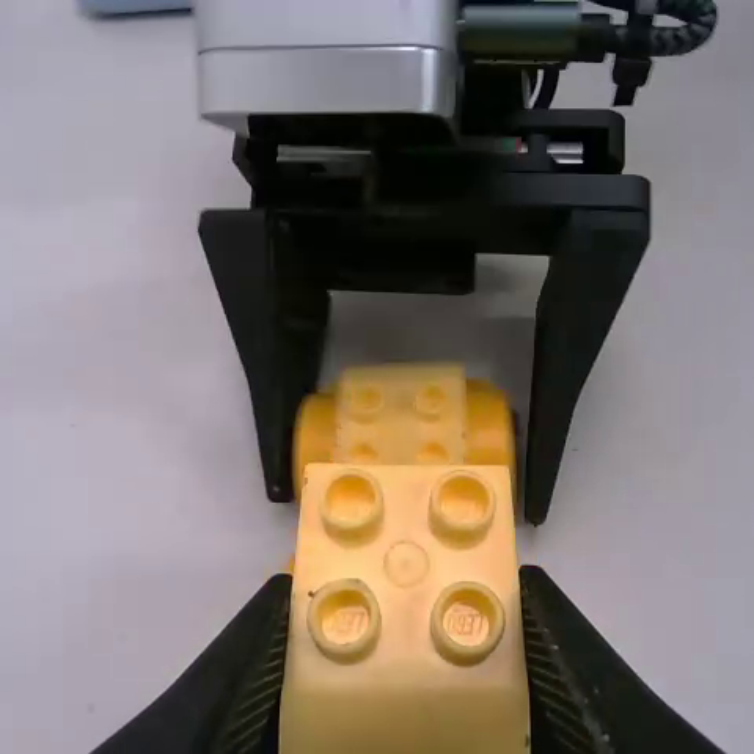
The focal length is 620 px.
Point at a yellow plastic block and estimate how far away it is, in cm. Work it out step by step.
Location: (406, 660)
Opposite edges: (291, 608), (519, 608)
Size in the image = 519 - 291 = 228 px
True size ≈ 3.0 cm
Depth = focal length * true size / size in the image = 620 * 3.0 / 228 = 8.2 cm
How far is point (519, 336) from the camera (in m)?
0.215
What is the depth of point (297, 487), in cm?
16.2
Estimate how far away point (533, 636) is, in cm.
7.6
